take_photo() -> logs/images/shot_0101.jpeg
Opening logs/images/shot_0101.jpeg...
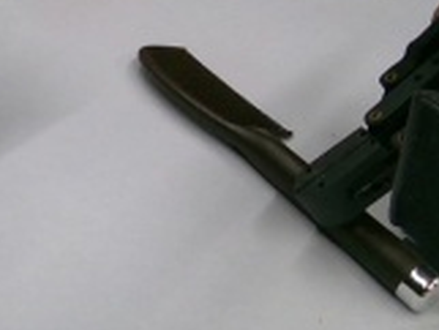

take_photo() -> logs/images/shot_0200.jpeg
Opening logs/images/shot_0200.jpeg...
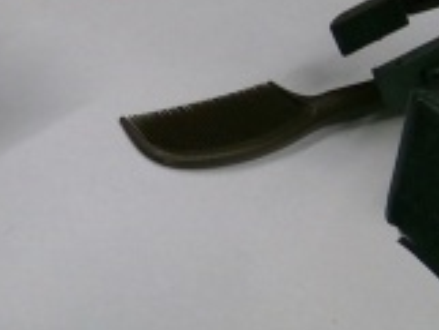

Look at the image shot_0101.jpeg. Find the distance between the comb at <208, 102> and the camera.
34.2 centimetres
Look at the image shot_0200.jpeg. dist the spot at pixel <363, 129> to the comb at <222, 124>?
8.9 centimetres
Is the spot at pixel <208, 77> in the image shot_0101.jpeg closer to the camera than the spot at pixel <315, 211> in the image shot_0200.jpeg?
No
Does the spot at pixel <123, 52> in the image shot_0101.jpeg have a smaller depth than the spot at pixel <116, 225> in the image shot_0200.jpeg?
No
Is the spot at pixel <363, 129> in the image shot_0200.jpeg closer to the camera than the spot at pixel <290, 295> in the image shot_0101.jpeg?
No
